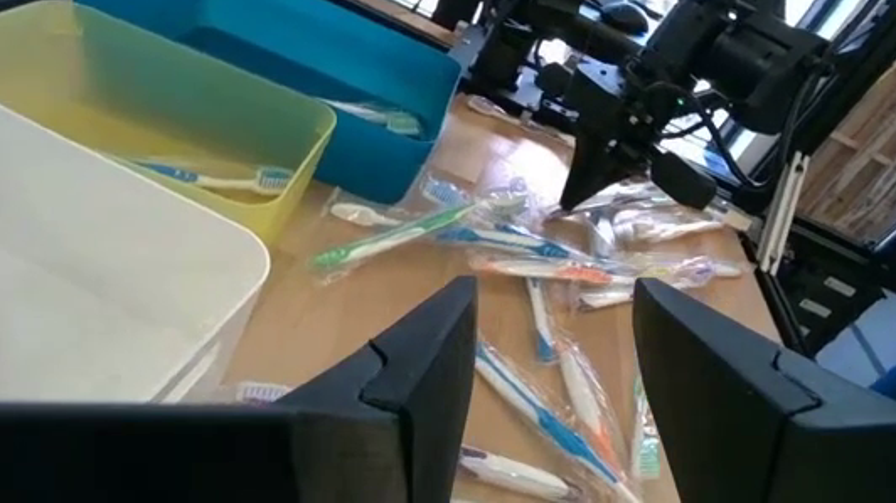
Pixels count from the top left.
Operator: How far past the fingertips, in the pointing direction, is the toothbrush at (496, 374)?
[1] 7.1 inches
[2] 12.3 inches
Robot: [1] 7.1 inches
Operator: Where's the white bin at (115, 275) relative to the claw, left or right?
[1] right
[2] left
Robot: [2] left
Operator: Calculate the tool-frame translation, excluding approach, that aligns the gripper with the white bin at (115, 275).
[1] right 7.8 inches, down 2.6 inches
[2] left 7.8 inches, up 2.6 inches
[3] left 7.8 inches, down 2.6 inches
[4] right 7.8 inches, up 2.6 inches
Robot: [3] left 7.8 inches, down 2.6 inches
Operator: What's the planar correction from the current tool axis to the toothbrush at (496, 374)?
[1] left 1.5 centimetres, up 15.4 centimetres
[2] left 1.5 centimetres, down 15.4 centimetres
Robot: [2] left 1.5 centimetres, down 15.4 centimetres
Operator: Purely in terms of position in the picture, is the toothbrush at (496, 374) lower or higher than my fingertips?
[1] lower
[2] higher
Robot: [1] lower
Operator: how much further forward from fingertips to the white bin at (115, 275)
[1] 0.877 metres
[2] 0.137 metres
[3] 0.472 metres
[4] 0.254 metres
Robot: [2] 0.137 metres
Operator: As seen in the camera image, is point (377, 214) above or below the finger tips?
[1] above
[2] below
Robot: [1] above
